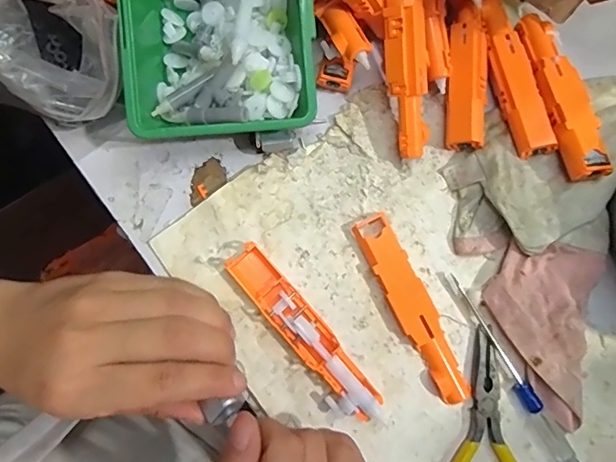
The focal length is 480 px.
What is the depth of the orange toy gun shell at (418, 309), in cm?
29.6
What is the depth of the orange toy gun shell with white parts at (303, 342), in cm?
29.0
